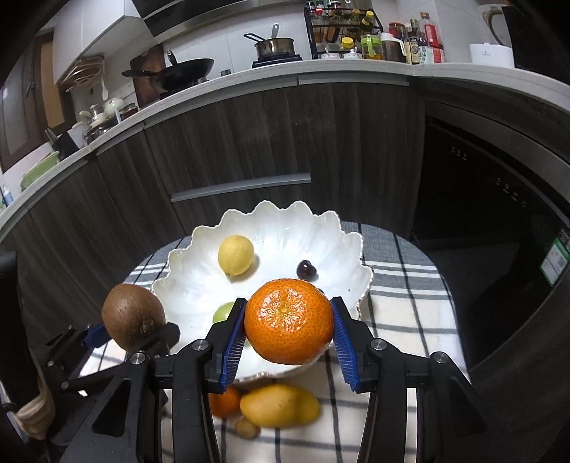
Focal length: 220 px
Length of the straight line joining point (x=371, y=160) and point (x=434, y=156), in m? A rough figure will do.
0.23 m or so.

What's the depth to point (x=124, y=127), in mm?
It's 583 mm away.

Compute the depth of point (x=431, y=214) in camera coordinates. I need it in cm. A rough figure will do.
62 cm from the camera.

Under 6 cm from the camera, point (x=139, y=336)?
no

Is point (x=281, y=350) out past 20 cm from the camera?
no

